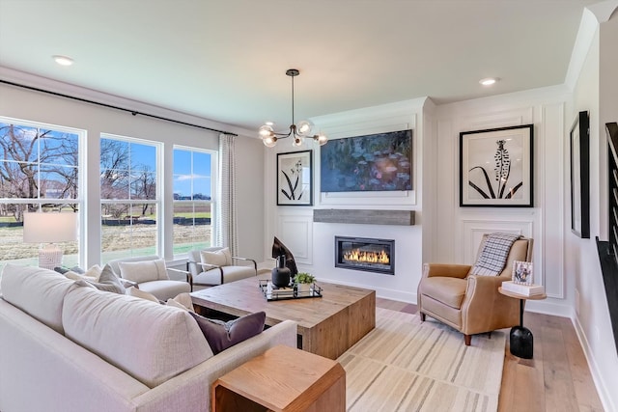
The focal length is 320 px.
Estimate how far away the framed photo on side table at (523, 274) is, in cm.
271.5
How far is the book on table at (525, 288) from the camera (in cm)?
261.0
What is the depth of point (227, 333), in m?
1.479
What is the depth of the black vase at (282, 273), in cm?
320.3
